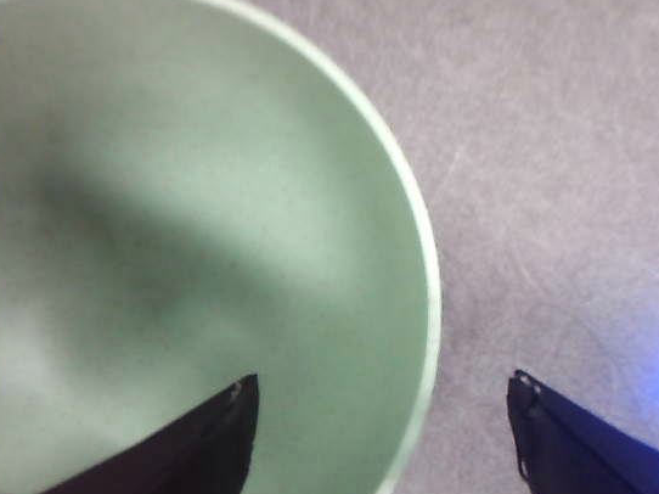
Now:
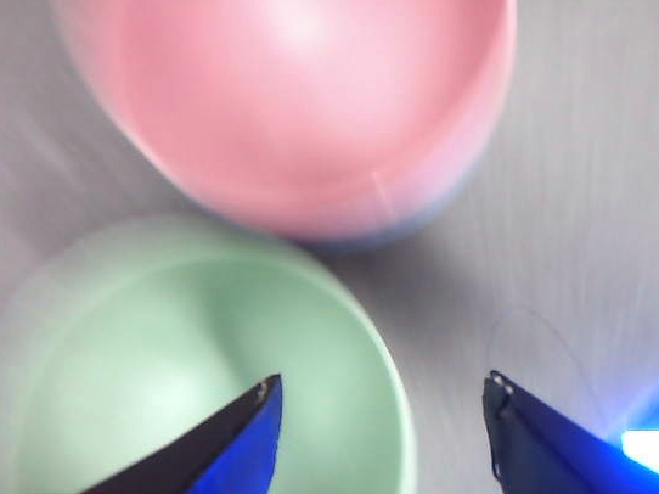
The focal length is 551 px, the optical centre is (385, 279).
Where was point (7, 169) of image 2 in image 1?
out of view
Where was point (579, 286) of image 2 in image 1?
hidden
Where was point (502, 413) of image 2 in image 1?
on the gripper
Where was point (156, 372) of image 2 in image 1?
out of view
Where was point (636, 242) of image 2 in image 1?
[579, 321]
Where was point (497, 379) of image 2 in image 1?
on the gripper
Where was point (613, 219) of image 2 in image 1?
[546, 304]
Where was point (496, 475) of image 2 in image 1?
on the gripper
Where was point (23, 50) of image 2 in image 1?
out of view
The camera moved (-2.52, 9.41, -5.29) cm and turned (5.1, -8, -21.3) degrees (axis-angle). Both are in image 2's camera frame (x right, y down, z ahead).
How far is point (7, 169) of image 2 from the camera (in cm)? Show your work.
Match in image 1: out of view, so can't triangulate
Depth ≈ 29.9 cm
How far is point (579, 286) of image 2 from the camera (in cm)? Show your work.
Match in image 1: hidden, so can't triangulate
Depth ≈ 27.8 cm
